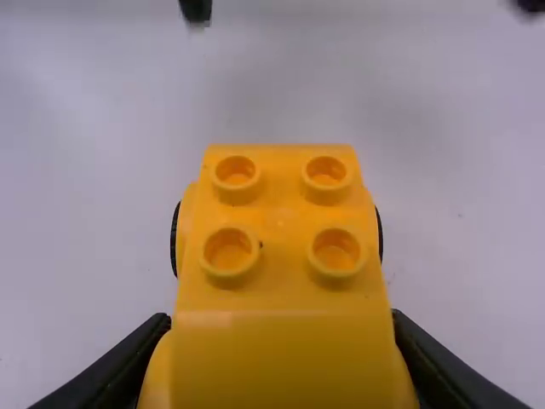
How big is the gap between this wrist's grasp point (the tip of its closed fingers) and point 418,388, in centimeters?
4.0

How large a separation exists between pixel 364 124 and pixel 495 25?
0.147 metres

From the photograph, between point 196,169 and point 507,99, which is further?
point 507,99

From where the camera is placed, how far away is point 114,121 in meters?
0.163

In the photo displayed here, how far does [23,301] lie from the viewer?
0.360ft

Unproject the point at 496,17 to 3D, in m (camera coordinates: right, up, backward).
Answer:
(0.156, 0.133, -0.231)

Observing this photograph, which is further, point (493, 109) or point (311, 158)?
point (493, 109)

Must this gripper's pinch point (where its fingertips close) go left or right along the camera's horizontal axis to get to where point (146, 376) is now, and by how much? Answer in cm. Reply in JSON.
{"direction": "left", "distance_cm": 2.7}

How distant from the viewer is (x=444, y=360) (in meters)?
0.065

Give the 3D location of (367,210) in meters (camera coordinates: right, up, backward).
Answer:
(0.018, 0.000, -0.064)

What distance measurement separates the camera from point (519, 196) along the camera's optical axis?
0.451 ft

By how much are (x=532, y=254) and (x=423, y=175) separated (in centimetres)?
4.9

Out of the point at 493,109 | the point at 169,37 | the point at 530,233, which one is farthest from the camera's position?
the point at 169,37

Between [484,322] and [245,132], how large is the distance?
0.396 ft

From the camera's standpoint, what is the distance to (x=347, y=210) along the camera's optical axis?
0.064 m

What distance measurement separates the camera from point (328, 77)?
0.612ft

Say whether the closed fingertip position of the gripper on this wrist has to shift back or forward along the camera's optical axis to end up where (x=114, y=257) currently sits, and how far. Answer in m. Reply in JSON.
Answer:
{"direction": "forward", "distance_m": 0.024}

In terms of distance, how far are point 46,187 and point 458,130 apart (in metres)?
0.189

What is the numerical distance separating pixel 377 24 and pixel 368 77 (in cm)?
6.6

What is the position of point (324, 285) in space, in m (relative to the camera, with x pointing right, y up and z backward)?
(0.008, -0.013, -0.056)

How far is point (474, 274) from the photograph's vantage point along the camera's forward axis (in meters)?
0.117

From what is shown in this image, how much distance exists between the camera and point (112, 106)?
6.68 inches

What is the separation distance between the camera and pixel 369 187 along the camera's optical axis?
140 mm

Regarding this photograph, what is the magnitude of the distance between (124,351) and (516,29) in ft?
0.946

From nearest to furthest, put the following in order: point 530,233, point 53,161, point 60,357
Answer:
1. point 60,357
2. point 530,233
3. point 53,161

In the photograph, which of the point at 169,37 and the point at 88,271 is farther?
the point at 169,37

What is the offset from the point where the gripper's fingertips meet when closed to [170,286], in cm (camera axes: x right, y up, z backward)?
(-3.6, 0.8, -1.8)
